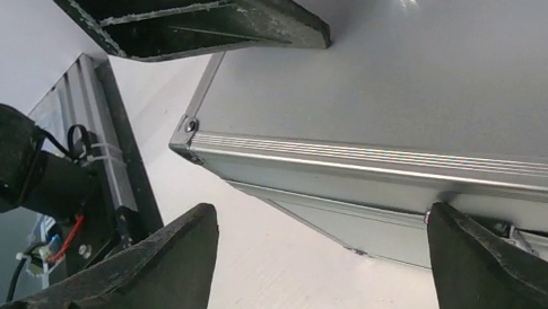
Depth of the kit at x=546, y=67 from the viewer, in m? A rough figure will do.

0.11 m.

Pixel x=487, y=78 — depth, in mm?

125 mm.

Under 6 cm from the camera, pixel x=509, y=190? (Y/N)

N.

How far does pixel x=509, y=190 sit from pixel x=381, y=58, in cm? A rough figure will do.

6 cm.

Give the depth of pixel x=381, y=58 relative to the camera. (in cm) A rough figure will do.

15 cm.

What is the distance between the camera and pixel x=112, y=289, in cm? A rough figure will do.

9 cm.

